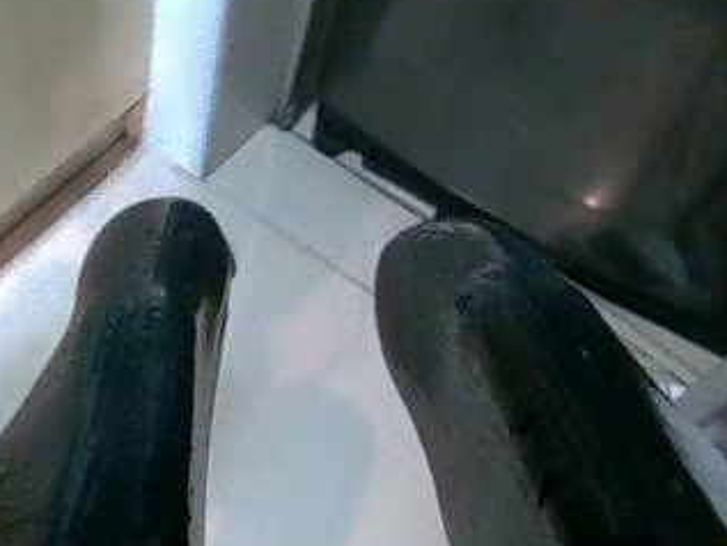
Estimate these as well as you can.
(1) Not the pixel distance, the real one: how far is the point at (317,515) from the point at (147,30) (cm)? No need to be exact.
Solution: My estimate is 49 cm.
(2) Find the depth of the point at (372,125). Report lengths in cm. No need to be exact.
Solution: Around 104 cm.
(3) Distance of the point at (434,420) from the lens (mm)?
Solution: 90 mm.
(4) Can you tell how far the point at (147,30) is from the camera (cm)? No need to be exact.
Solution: Maybe 84 cm.
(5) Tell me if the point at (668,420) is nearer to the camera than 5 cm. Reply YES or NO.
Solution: NO.
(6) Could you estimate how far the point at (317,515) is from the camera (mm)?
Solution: Looks like 908 mm.
